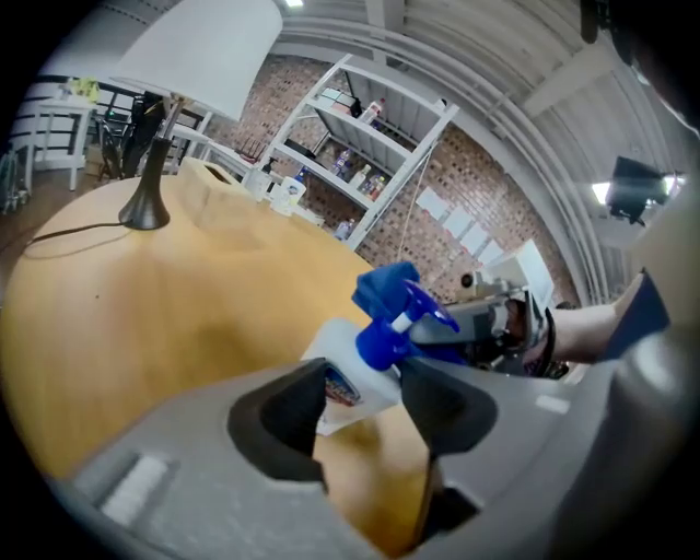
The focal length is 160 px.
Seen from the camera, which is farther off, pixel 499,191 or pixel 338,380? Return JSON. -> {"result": "pixel 499,191"}
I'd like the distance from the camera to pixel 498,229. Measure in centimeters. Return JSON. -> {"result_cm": 138.4}
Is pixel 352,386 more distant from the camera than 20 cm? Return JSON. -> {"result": false}
